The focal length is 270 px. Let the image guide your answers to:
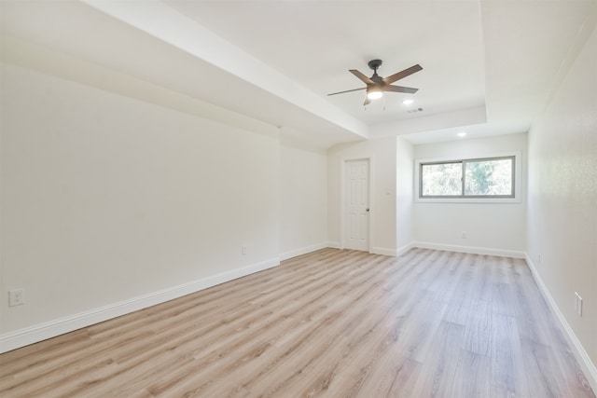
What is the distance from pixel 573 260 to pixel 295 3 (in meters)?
3.00

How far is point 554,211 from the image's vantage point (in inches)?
107

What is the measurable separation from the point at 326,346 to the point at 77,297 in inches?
89.1

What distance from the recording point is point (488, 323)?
8.18 ft

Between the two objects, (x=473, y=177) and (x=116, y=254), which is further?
(x=473, y=177)

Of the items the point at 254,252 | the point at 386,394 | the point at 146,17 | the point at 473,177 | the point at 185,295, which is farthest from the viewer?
the point at 473,177

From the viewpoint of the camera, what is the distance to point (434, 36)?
8.17 ft

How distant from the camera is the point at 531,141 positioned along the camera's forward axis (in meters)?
4.43

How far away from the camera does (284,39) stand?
8.40 ft

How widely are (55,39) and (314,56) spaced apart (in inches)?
88.2

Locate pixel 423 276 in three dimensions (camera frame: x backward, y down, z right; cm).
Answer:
(-397, 116, 188)

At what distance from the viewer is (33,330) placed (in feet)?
7.13

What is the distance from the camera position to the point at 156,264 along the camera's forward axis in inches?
118

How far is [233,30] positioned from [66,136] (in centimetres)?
177

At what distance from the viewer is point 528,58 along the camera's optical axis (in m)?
2.18

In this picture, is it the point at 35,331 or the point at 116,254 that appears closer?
the point at 35,331

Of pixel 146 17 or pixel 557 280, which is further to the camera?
pixel 557 280

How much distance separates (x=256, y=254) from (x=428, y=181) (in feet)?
14.3

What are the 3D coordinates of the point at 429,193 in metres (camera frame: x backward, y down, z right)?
(-6.11, -0.13, 3.02)

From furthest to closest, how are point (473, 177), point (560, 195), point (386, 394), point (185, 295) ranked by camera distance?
point (473, 177), point (185, 295), point (560, 195), point (386, 394)

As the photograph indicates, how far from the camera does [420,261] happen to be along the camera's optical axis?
486cm

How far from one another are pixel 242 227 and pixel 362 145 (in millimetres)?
3213

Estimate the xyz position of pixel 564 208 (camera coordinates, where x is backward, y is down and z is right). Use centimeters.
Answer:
(-235, 8, 236)
